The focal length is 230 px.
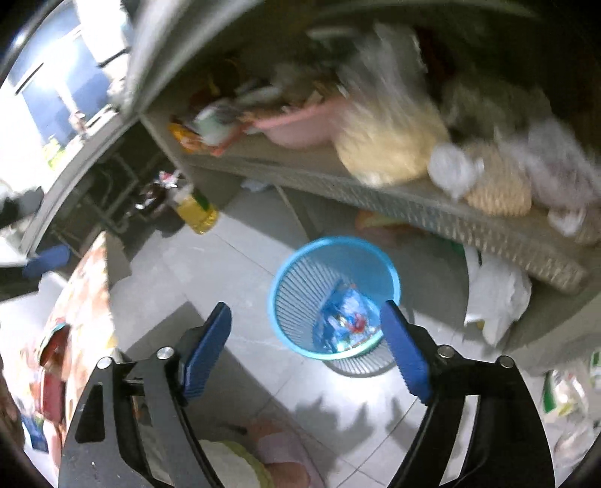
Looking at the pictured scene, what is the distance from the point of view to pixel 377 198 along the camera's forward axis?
352mm

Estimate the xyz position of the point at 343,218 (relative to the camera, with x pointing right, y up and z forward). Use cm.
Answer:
(12.7, 9.9, 79.9)

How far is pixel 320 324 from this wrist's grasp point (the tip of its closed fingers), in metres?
0.419

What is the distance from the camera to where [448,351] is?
69 millimetres

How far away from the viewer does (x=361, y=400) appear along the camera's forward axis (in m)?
0.455

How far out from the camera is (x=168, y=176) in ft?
2.915

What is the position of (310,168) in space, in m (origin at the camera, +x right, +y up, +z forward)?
(0.007, 0.149, 0.423)

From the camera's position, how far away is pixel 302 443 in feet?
1.372

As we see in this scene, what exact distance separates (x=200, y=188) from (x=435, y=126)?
1.018m

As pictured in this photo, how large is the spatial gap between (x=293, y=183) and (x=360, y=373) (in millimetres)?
473

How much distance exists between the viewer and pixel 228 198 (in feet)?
3.781

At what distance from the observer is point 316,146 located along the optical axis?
17.96 inches

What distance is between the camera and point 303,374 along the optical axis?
1.769ft

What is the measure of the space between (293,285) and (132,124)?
3.862ft

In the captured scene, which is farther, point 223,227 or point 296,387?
point 223,227

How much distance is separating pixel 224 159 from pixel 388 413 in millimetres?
833

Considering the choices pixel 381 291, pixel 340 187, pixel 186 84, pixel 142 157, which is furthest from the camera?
pixel 142 157

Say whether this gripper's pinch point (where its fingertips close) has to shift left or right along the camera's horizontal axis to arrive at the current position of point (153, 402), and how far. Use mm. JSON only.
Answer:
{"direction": "left", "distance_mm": 48}

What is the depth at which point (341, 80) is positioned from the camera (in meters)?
0.336

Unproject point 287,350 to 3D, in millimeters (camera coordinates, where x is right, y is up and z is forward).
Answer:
(-54, -284, 594)

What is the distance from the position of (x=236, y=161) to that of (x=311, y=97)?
32.4 centimetres

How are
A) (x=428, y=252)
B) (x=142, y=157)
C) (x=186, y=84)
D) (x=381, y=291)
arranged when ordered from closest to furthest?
1. (x=381, y=291)
2. (x=428, y=252)
3. (x=186, y=84)
4. (x=142, y=157)

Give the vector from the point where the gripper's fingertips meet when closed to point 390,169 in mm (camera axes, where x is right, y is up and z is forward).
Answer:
(128, 156, 199)

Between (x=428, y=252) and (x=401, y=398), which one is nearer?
(x=401, y=398)

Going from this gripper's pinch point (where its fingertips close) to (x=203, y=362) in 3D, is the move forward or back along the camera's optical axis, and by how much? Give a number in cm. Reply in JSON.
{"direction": "back", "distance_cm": 5.2}

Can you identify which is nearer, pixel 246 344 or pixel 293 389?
pixel 293 389

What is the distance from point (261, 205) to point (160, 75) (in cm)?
74.1
